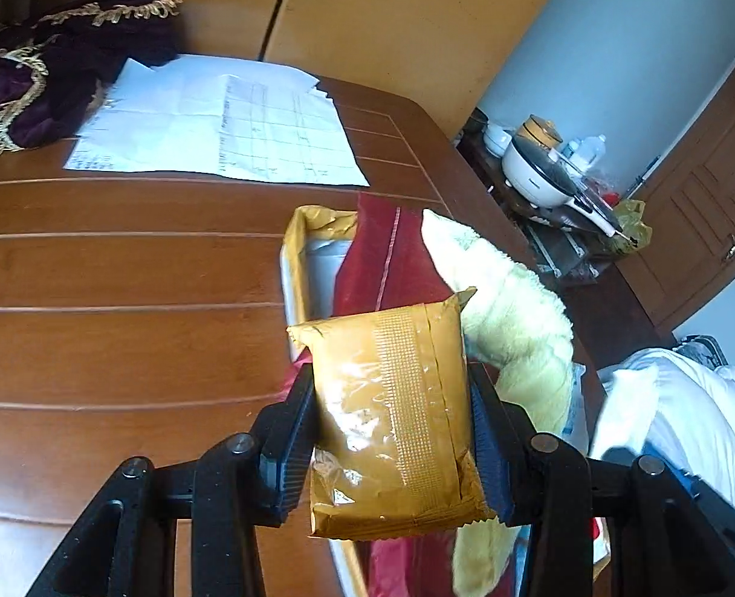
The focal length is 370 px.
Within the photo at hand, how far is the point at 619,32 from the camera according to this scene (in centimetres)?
105.9

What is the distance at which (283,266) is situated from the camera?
0.266 meters

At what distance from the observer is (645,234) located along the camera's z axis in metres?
1.471

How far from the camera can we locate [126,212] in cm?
23.6

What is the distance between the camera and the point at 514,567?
0.586 ft

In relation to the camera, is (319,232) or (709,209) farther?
(709,209)

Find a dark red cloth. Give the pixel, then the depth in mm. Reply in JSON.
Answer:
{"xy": [380, 267], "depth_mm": 212}

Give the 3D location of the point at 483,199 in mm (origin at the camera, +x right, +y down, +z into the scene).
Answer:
(154, -132, 469)

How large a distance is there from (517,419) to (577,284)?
2044 millimetres

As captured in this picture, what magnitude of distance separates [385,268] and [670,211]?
2.862 m

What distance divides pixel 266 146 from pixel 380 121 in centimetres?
20.4

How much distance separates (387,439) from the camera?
0.099 meters

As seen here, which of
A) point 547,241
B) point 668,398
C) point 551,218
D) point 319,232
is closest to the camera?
point 319,232

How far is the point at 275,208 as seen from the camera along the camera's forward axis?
302 millimetres

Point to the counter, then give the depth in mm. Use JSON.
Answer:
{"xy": [108, 315], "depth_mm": 191}

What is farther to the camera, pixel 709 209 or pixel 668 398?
pixel 709 209

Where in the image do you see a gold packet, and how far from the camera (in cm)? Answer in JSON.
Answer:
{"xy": [392, 412], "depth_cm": 10.0}

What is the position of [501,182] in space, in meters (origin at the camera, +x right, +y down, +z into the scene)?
(0.434, -0.375, 1.120)

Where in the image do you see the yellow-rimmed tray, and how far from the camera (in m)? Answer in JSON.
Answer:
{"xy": [295, 267], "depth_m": 0.209}

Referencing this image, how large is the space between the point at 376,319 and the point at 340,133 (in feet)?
1.222

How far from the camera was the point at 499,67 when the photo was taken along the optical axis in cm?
59.1

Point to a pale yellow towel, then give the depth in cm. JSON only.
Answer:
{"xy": [519, 339], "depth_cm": 18.0}
